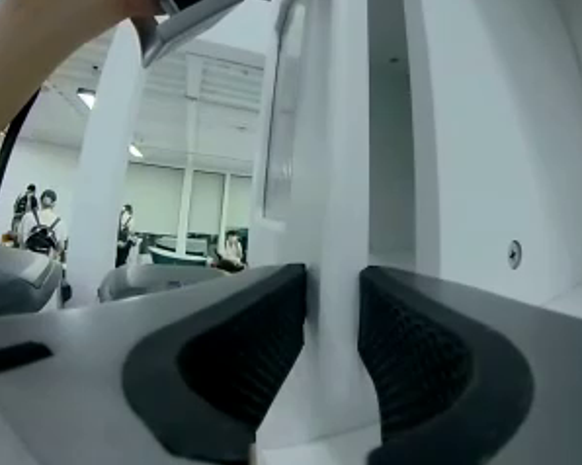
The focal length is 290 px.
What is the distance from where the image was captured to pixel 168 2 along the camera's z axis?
4.28 inches

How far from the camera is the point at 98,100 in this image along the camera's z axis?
4.623 ft

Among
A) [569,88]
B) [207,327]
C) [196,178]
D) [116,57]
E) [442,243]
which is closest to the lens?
[207,327]

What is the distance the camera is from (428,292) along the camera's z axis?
89 mm

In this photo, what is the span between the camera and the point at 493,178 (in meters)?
0.121

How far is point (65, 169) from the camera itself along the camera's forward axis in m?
4.428

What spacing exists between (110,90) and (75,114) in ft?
9.597

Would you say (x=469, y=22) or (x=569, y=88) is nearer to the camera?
(x=469, y=22)

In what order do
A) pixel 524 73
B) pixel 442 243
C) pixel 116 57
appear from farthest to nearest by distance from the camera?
pixel 116 57 → pixel 524 73 → pixel 442 243

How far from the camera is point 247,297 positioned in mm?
95

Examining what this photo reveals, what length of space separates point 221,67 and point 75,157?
12.701 ft

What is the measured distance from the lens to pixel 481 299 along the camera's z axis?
0.080 m

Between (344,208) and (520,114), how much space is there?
0.125m

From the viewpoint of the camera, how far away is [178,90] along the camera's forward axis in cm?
254.1

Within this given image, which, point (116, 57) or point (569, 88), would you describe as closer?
point (569, 88)

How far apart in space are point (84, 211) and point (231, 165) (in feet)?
11.672

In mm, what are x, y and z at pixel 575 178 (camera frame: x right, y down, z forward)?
(206, -23, 159)

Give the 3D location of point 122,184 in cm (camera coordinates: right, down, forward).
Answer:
(-94.5, -21.6, 158.0)

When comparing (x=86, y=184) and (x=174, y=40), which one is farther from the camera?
(x=86, y=184)

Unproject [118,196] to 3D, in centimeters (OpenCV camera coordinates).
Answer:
(-94.4, -14.8, 155.3)

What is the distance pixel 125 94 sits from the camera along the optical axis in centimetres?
145.4

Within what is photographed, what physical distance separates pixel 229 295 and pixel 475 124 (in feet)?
0.416

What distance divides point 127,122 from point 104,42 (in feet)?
4.032
